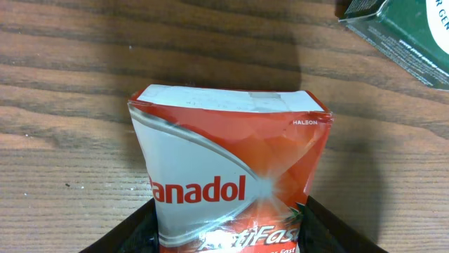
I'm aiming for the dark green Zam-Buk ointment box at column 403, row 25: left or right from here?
I'm going with right.
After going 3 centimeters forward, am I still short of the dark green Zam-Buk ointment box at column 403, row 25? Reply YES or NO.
NO.
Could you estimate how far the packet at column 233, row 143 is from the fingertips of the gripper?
Looks like 1.6 inches.
